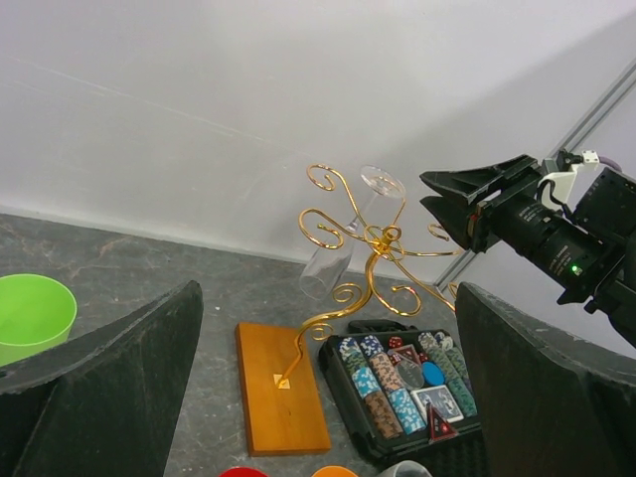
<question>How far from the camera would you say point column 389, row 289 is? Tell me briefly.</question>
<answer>103.3 cm.</answer>
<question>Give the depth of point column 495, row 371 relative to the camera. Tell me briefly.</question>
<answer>Close to 11.0 cm.</answer>
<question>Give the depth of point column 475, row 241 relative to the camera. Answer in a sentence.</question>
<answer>That's 47.9 cm.</answer>
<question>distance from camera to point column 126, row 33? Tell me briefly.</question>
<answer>About 58.9 cm from the camera.</answer>
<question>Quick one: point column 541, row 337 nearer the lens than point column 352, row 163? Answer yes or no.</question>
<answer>Yes</answer>
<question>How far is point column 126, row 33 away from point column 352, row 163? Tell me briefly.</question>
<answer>Straight line: 43.4 cm.</answer>
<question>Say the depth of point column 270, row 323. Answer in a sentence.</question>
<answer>Its depth is about 76.8 cm.</answer>
